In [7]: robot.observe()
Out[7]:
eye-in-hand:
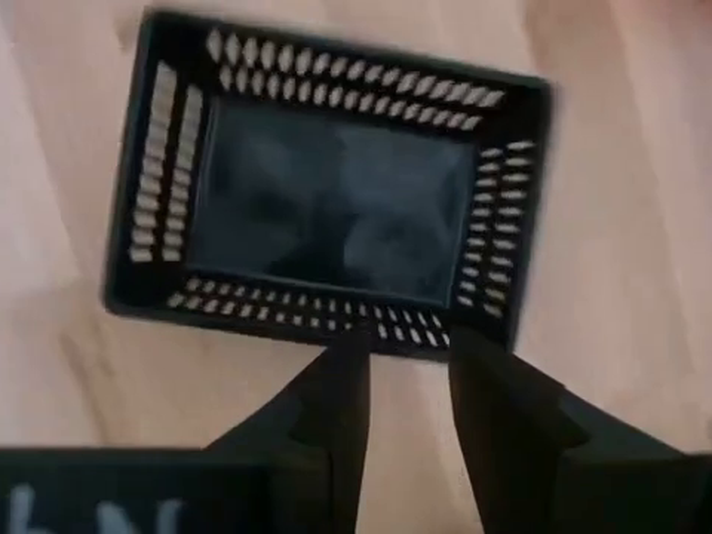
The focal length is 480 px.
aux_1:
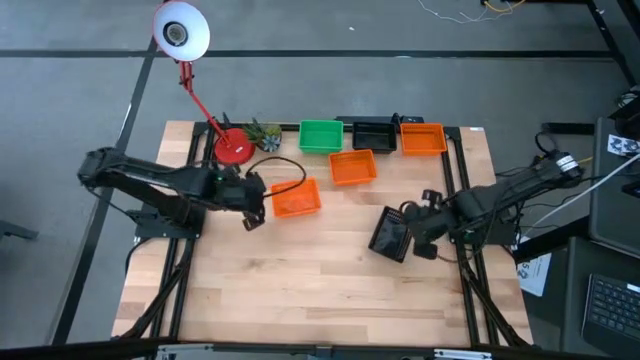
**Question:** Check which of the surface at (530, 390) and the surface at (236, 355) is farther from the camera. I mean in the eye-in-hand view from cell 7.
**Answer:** The surface at (236, 355)

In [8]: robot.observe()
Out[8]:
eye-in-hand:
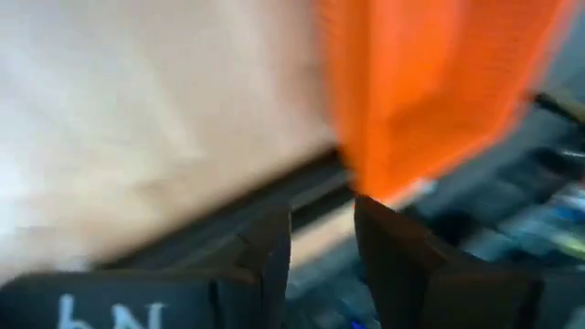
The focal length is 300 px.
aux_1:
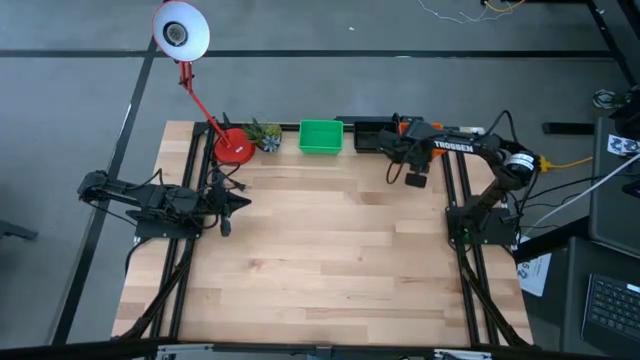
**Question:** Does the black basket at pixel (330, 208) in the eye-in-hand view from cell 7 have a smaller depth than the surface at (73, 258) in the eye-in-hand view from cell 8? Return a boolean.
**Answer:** False

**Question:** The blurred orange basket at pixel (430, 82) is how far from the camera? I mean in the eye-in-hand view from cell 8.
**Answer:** Around 0.205 m

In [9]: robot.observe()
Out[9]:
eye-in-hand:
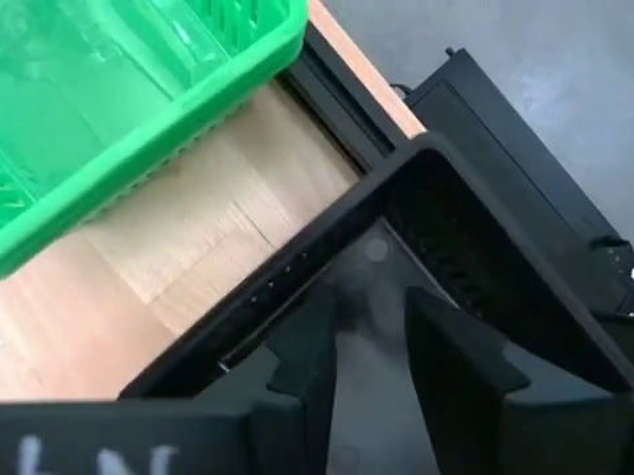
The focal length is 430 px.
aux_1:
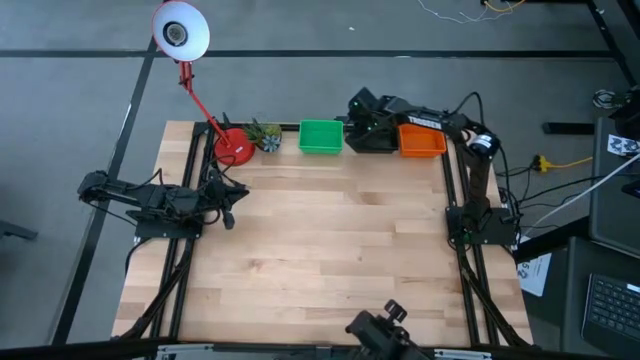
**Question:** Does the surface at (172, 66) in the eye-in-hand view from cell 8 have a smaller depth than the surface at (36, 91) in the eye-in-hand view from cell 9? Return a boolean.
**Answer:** True

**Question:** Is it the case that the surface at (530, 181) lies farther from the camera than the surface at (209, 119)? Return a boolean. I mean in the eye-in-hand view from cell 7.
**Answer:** False

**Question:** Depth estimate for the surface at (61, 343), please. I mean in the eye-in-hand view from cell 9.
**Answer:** Around 0.161 m

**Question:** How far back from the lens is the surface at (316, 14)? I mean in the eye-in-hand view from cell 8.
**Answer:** Around 0.149 m

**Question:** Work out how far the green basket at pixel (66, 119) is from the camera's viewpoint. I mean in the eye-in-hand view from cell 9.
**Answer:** Around 0.168 m

